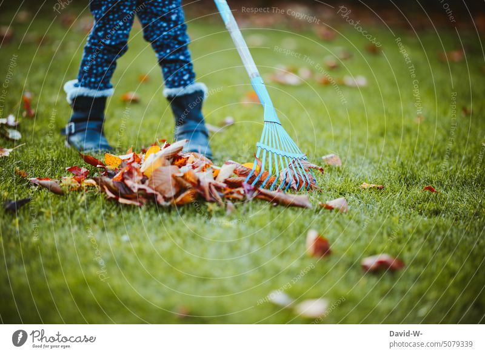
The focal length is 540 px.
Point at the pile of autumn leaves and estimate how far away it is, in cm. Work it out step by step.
Pixel: (177, 179)
Opposite edges: (29, 179), (315, 186)
Apparent size = sqrt((315 - 29)^2 + (186 - 179)^2) = 286 px
True size: about 62.9 cm
Depth = focal length * true size / apparent size = 540 * 62.9 / 286 = 118.8 cm
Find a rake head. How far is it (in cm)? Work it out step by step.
Pixel: (280, 162)
Opposite edges: (261, 133), (299, 189)
Apparent size = sqrt((299 - 261)^2 + (189 - 133)^2) = 68 px
True size: about 15.9 cm
Depth = focal length * true size / apparent size = 540 * 15.9 / 68 = 126.3 cm
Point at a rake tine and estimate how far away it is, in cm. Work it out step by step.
Pixel: (292, 163)
Opposite edges: (286, 136), (297, 189)
Apparent size = sqrt((297 - 286)^2 + (189 - 136)^2) = 54 px
True size: about 13.2 cm
Depth = focal length * true size / apparent size = 540 * 13.2 / 54 = 132.0 cm
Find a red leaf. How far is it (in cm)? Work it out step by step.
Pixel: (381, 263)
Opposite edges: (361, 263), (404, 263)
Apparent size = 404 - 361 = 43 px
True size: about 8.3 cm
Depth = focal length * true size / apparent size = 540 * 8.3 / 43 = 104.2 cm
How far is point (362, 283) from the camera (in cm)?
102.5
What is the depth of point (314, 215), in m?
1.18
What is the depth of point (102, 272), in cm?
102.1
